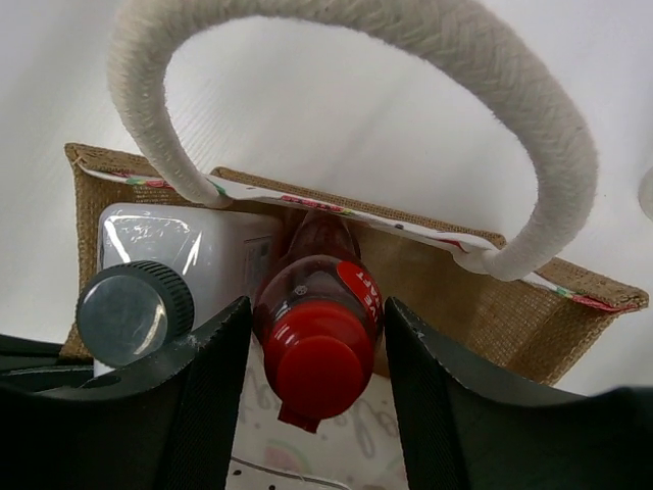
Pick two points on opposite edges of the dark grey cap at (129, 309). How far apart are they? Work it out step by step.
True size ≈ 3.6 cm
Edges: (79, 335), (185, 282)
Size in the image = √((185 - 79)² + (335 - 282)²) = 119 px
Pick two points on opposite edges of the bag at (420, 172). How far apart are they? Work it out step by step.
True size ≈ 9.4 cm
Edges: (118, 110), (590, 208)
Size in the image = √((590 - 118)² + (208 - 110)²) = 482 px
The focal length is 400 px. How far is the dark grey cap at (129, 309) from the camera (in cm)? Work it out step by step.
Depth = focal length × true size / size in the image = 400 × 3.6 / 119 = 12.1 cm
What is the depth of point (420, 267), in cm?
28.3
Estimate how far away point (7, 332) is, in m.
0.321
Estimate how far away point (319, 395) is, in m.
0.105
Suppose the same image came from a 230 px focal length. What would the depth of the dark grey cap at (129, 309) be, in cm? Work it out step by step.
Depth = focal length × true size / size in the image = 230 × 3.6 / 119 = 7.0 cm
